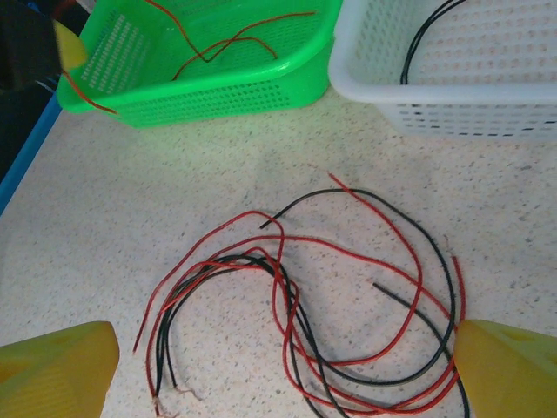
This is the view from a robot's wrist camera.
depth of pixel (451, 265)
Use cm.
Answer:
around 26.5cm
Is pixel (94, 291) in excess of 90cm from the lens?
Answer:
no
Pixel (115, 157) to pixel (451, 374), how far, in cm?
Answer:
around 48.3cm
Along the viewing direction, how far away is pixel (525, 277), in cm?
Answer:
around 24.3cm
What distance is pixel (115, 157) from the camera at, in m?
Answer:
around 0.494m
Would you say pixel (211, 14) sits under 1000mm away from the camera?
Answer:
yes
